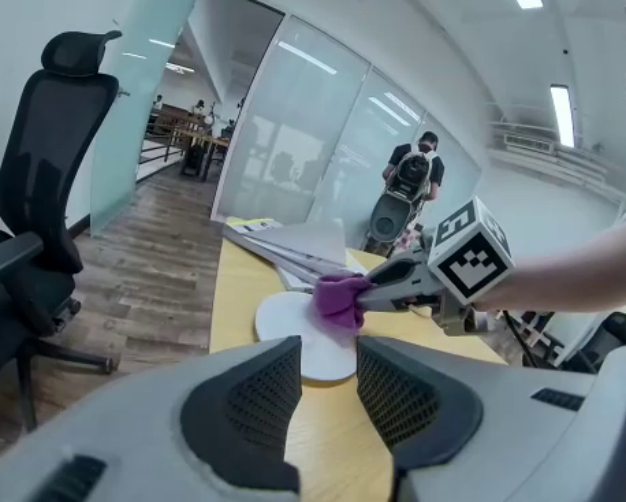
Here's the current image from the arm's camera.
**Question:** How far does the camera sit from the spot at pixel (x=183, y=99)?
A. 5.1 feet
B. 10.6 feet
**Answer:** B

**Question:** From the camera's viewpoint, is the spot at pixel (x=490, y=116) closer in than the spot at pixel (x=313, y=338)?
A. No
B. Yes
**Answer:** A

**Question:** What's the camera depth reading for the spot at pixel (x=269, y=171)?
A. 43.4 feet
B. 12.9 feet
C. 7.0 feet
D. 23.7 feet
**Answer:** C

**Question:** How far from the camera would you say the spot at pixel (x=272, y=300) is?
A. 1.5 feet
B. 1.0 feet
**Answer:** B

